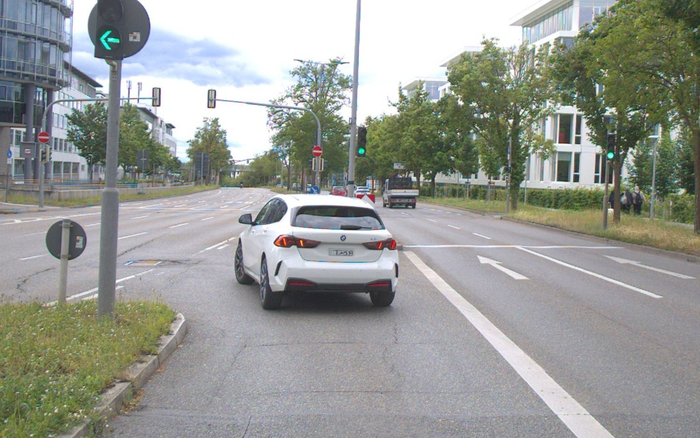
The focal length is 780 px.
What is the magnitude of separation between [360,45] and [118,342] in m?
17.8

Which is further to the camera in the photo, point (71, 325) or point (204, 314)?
point (204, 314)

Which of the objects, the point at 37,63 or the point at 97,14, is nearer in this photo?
the point at 97,14

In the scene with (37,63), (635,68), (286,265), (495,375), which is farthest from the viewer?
(37,63)

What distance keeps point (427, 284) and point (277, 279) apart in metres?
4.33

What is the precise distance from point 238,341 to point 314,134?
41.4m

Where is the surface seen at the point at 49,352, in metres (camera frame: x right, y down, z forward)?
(-2.36, 1.00, 6.31)

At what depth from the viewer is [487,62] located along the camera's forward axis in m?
47.2

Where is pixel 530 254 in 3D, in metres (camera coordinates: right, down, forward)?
(4.49, 0.83, 19.34)

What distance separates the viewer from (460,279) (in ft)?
46.4

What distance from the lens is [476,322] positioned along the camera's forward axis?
31.6ft

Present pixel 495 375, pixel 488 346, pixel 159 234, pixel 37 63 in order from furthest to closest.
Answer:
pixel 37 63 > pixel 159 234 > pixel 488 346 > pixel 495 375

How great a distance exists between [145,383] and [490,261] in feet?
40.7

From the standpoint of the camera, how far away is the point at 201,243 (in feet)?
71.9

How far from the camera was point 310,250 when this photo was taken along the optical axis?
964 centimetres

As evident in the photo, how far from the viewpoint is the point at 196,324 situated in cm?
945

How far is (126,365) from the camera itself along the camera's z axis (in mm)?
6187

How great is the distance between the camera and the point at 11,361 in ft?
19.5

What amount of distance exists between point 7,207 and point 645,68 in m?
32.3

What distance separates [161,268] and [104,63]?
344 inches

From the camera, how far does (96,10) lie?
25.1 feet

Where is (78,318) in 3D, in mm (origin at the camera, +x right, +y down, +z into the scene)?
(-2637, 923, 7790)

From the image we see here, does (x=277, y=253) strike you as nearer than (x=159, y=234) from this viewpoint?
Yes
